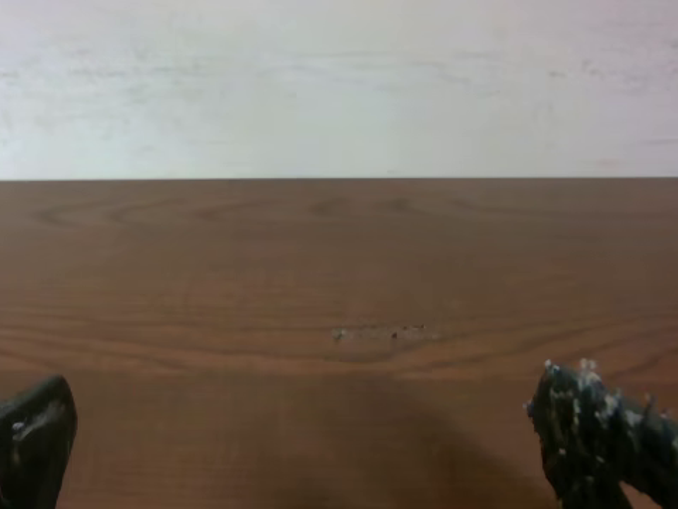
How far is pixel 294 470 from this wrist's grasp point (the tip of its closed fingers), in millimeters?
187

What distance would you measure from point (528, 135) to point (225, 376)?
481mm

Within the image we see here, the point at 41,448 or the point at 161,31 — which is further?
the point at 161,31

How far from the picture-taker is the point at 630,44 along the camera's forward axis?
546 millimetres

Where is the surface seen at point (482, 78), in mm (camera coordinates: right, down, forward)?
(167, -207, 557)

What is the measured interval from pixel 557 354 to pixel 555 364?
0.011 m

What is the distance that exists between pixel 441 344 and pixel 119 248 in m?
0.327

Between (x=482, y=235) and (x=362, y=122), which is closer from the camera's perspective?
(x=482, y=235)

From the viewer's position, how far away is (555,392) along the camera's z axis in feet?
0.301

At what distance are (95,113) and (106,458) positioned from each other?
0.458 metres

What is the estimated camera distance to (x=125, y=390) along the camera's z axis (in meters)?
0.299

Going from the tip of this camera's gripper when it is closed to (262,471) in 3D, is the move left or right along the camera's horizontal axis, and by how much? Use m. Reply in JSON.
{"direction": "left", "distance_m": 0.034}

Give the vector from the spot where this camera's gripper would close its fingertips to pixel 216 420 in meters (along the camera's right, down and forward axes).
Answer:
(-0.067, 0.071, 0.189)

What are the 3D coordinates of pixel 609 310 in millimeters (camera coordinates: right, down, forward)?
(217, 45, 391)

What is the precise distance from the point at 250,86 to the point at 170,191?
16.5 cm

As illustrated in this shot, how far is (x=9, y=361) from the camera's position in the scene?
31.6cm

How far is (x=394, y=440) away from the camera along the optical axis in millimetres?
279

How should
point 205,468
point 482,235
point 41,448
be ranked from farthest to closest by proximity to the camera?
point 482,235 > point 205,468 > point 41,448

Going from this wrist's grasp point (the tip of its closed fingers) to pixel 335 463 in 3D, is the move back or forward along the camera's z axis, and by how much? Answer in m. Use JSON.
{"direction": "forward", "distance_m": 0.170}

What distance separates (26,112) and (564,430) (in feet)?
2.218

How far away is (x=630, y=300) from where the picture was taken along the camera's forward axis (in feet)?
1.323

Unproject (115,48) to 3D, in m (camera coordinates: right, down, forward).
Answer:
(-0.267, -0.246, 0.518)

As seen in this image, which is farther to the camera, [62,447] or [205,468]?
[205,468]

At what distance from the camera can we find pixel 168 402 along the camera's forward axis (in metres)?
0.294

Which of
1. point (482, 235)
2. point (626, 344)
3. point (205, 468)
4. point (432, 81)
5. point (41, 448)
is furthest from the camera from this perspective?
point (432, 81)

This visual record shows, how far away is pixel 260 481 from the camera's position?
0.252 metres

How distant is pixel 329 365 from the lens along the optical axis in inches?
12.89
